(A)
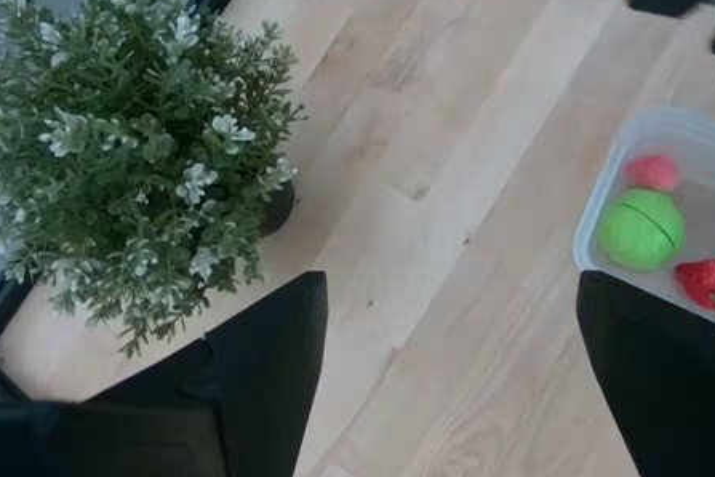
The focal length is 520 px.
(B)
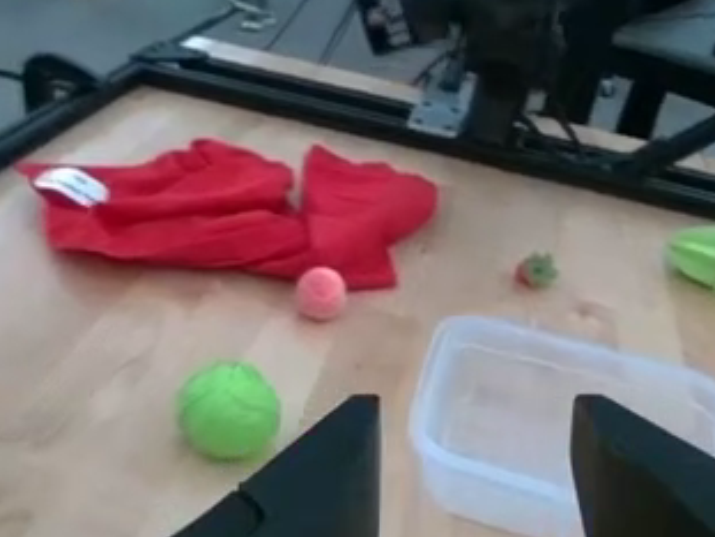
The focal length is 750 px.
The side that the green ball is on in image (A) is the right.
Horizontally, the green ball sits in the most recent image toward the left.
